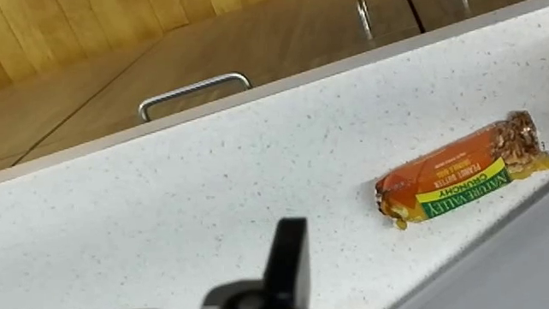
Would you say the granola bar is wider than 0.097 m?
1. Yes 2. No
2

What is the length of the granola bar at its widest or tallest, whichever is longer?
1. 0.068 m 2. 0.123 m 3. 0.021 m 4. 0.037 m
2

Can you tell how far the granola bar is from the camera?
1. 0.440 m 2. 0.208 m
1

